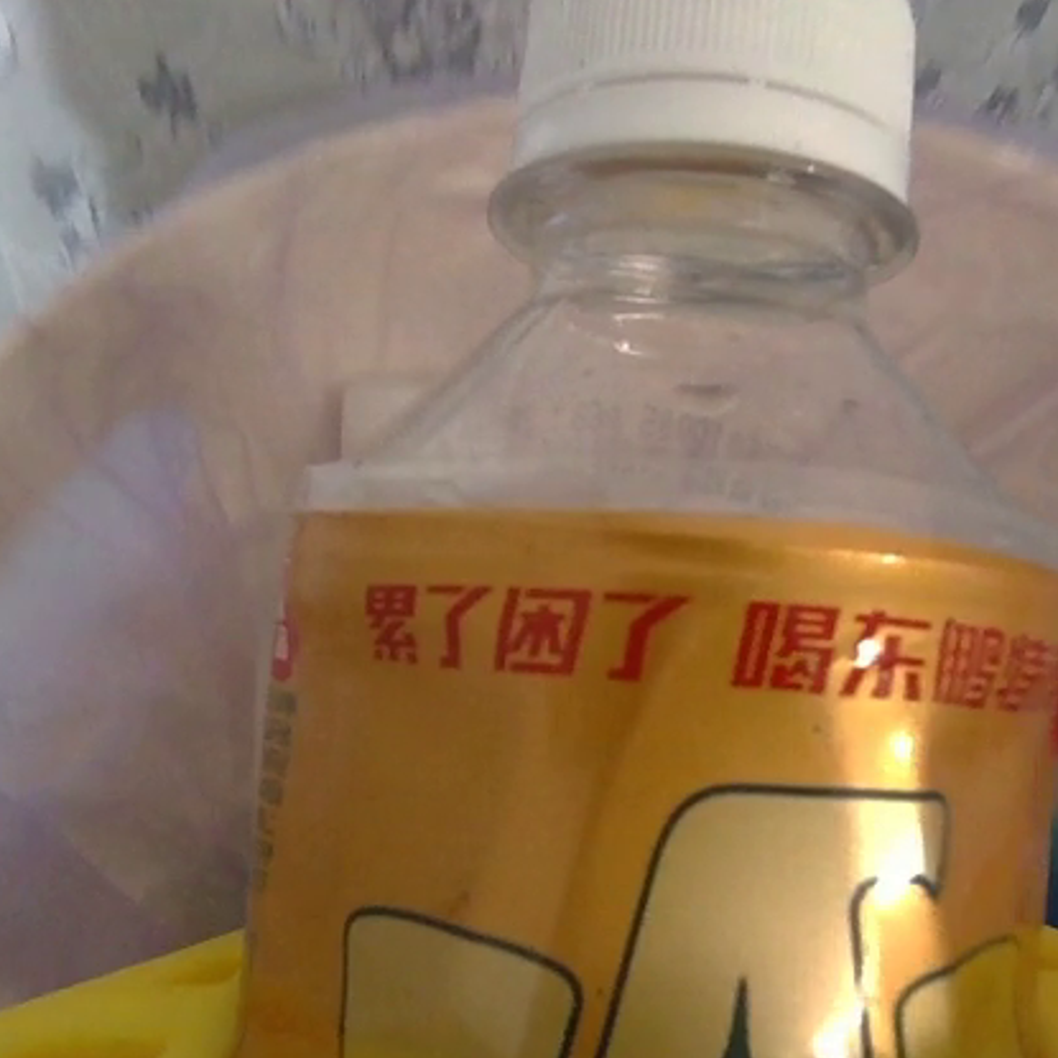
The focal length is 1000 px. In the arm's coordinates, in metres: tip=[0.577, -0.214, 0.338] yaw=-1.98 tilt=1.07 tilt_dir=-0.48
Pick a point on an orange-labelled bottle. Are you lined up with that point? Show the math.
Orange-labelled bottle: at (669, 755)
Where the gripper would land, going straight down: (615, 976)
Error right in the image ≈ -0.003 m
Error up in the image ≈ 0.001 m
Image right, in the arm's axes = (cos(yaw), sin(yaw)) = (cos(-1.98), sin(-1.98)) = (-0.398, -0.917)
Image up, in the arm's axes = (-sin(yaw), cos(yaw)) = (0.917, -0.398)
Move = error right × image right + error up × image up = -0.003 × (-0.398, -0.917) + 0.001 × (0.917, -0.398) = (0.002, 0.002) m
Goal = tip + move = (0.577, -0.214) + (0.002, 0.002) = (0.579, -0.212) m
Length of the move = √(0.002² + 0.002²) = 0.003 m
Lined up (within 0.02 m)? 0.003 < 0.02, so yes
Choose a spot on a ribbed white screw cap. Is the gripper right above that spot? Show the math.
Ribbed white screw cap: at (712, 90)
Where the gripper would land, going straight down: (615, 976)
Error right in the image ≈ 0.000 m
Error up in the image ≈ 0.050 m
Image right, in the arm's axes = (cos(yaw), sin(yaw)) = (cos(-1.98), sin(-1.98)) = (-0.398, -0.917)
Image up, in the arm's axes = (-sin(yaw), cos(yaw)) = (0.917, -0.398)
Move = error right × image right + error up × image up = 0.000 × (-0.398, -0.917) + 0.050 × (0.917, -0.398) = (0.046, -0.020) m
Goal = tip + move = (0.577, -0.214) + (0.046, -0.020) = (0.623, -0.234) m
Length of the move = √(0.046² + (-0.020)²) = 0.050 m
Lined up (within 0.02 m)? 0.050 ≥ 0.02, so no
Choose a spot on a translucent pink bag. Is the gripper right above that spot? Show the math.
Translucent pink bag: at (1, 755)
Where the gripper would land, going straight down: (615, 976)
Error right in the image ≈ -0.091 m
Error up in the image ≈ 0.046 m
Image right, in the arm's axes = (cos(yaw), sin(yaw)) = (cos(-1.98), sin(-1.98)) = (-0.398, -0.917)
Image up, in the arm's axes = (-sin(yaw), cos(yaw)) = (0.917, -0.398)
Move = error right × image right + error up × image up = -0.091 × (-0.398, -0.917) + 0.046 × (0.917, -0.398) = (0.078, 0.065) m
Goal = tip + move = (0.577, -0.214) + (0.078, 0.065) = (0.655, -0.149) m
Length of the move = √(0.078² + 0.065²) = 0.102 m
Lined up (within 0.02 m)? 0.102 ≥ 0.02, so no
